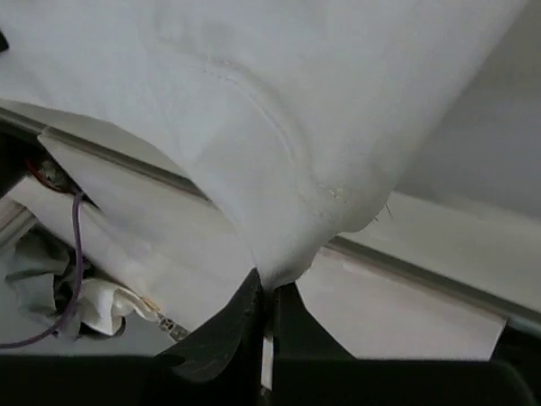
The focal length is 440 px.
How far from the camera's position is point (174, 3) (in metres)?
0.17

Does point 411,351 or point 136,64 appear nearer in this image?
point 136,64

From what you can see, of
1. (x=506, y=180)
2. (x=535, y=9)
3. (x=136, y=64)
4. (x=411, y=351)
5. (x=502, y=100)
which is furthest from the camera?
(x=411, y=351)

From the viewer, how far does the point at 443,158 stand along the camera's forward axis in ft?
0.53

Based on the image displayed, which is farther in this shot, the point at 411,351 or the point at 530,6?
the point at 411,351

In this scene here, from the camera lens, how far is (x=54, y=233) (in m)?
0.83

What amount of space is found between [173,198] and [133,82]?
13.2 cm

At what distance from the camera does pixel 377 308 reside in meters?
0.28

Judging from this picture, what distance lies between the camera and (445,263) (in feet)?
0.69

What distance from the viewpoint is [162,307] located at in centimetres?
80.0

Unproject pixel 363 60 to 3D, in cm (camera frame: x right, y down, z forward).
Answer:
(3.0, -4.5, 14.0)

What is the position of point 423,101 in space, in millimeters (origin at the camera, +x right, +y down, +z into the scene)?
(48, -31, 136)

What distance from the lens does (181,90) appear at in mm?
196

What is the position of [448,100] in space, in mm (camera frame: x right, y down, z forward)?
(55, -32, 136)

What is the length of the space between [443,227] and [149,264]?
1.514 feet

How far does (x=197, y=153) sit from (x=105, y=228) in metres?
0.42

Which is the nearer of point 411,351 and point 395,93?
point 395,93

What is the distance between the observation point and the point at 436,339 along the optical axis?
261mm

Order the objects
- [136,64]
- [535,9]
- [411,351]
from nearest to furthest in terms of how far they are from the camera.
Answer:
1. [535,9]
2. [136,64]
3. [411,351]

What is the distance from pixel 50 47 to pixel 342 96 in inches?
6.75

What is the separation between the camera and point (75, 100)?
0.832ft

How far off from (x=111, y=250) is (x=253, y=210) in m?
0.55

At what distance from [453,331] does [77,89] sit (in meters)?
0.25
